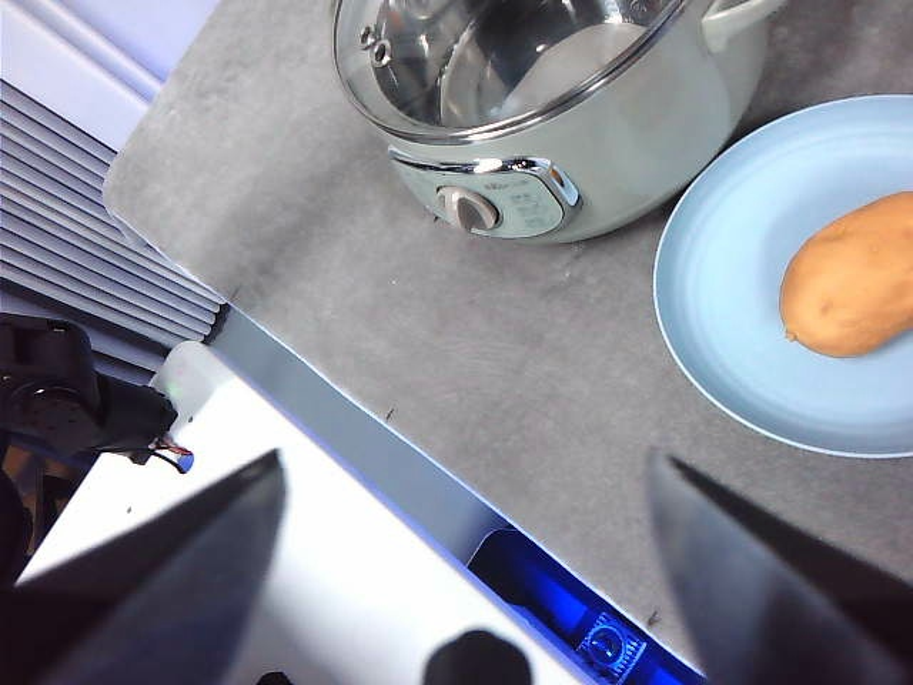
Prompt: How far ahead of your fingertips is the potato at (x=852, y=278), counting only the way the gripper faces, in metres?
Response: 0.173 metres

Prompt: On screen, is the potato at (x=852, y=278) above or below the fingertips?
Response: Above

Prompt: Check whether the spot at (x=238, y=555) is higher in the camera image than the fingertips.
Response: No

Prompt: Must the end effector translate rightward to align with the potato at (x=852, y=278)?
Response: Yes

